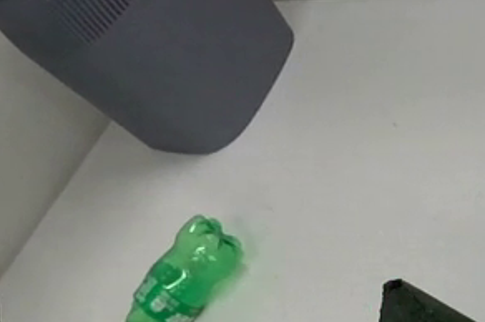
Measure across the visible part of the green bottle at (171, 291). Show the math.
Actual span: about 5.9 cm
Endpoints: (148, 272), (198, 313)
Span in the image = sqrt((198 - 148)^2 + (313 - 272)^2) = 65 px
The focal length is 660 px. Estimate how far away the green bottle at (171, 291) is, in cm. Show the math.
Depth = focal length * actual span / span in the image = 660 * 5.9 / 65 = 59.9 cm
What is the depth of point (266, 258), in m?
0.601
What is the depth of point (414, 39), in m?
0.636
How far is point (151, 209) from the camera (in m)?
0.764
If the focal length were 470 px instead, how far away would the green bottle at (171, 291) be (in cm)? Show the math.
Depth = focal length * actual span / span in the image = 470 * 5.9 / 65 = 42.7 cm
